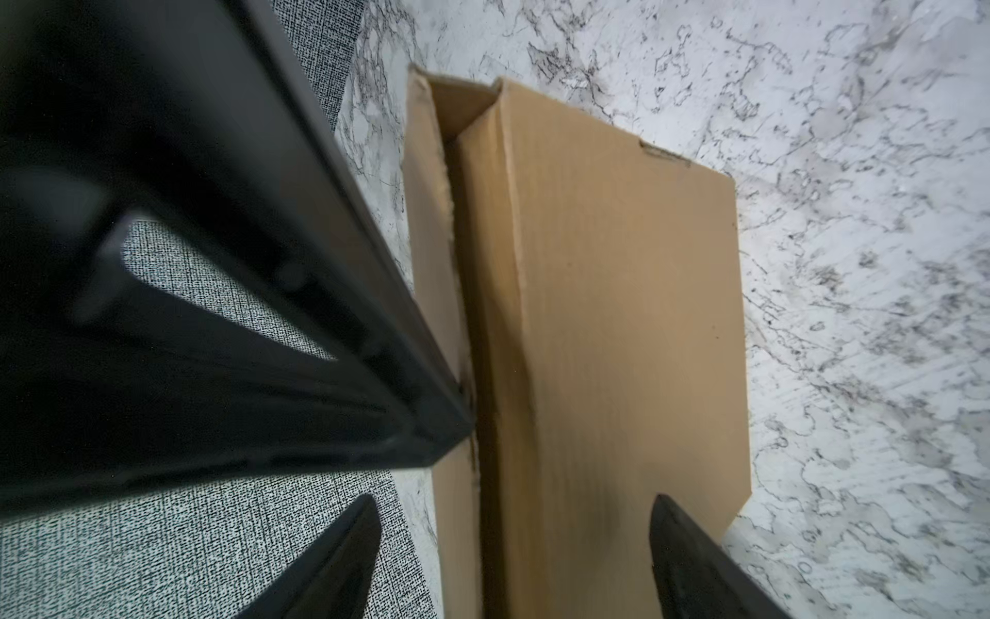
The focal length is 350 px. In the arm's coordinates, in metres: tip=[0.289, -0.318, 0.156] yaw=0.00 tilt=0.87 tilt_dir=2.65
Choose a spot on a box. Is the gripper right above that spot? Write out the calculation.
Box: at (572, 230)
Where the gripper would land: (506, 511)
Gap right in the image ≈ 0.009 m
Gap up in the image ≈ 0.071 m
Image right, in the arm's axes = (cos(yaw), sin(yaw)) = (cos(0.00), sin(0.00)) = (1.000, 0.000)
Image up, in the arm's axes = (-sin(yaw), cos(yaw)) = (0.000, 1.000)
Move = gap right * image right + gap up * image up = 0.009 * (1.000, 0.000) + 0.071 * (0.000, 1.000) = (0.009, 0.071) m
Target = tip + move = (0.289, -0.318) + (0.009, 0.071) = (0.298, -0.247) m
Length of the move = sqrt(0.009^2 + 0.071^2) = 0.072 m
Lined up (within 0.02 m)? 0.072 >= 0.02, so no
